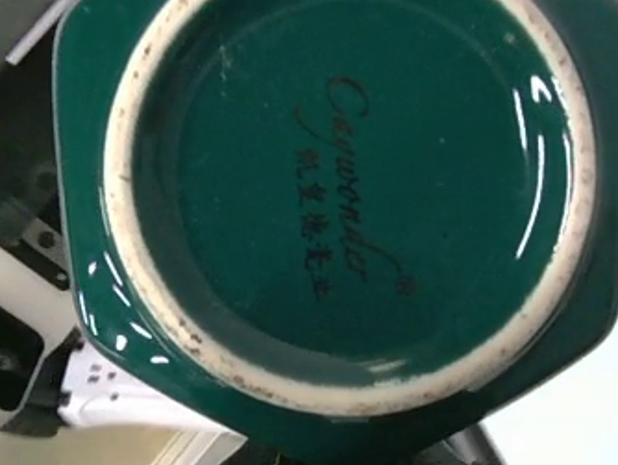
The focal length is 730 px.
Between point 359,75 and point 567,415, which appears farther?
point 567,415

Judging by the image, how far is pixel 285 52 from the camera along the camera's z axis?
8.4 centimetres

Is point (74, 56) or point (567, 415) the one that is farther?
point (567, 415)

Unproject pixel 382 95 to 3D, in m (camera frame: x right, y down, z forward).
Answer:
(0.008, -0.016, 0.084)

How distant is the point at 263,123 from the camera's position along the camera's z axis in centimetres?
8.4

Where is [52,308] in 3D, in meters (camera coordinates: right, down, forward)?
(-0.096, 0.028, 0.271)

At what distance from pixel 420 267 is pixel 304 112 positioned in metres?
0.022

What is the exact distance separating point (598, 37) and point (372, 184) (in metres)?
0.031

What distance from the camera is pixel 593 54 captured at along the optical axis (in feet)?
0.275

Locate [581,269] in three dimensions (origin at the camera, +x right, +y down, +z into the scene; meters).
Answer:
(0.032, 0.004, 0.083)

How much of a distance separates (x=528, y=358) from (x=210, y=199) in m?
0.042

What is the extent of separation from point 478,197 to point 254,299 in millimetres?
29

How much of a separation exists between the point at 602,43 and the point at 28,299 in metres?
0.232

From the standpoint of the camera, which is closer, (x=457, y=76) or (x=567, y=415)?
(x=457, y=76)

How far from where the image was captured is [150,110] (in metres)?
0.082

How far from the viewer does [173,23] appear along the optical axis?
8.1 centimetres

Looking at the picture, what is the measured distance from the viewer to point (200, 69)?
8.4 centimetres

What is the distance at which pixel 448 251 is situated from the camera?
3.32 inches

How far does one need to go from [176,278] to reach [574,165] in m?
0.047

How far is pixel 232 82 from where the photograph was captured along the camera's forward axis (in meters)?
0.084

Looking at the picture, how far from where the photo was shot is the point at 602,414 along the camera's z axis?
535 millimetres
